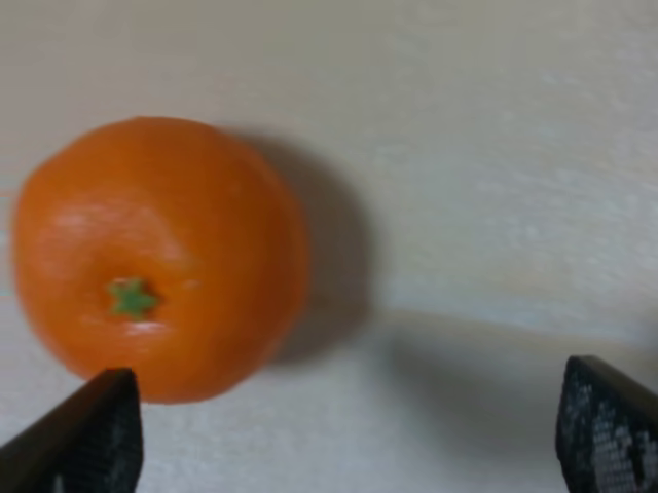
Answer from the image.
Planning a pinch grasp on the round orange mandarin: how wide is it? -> Roughly 7.5 centimetres.
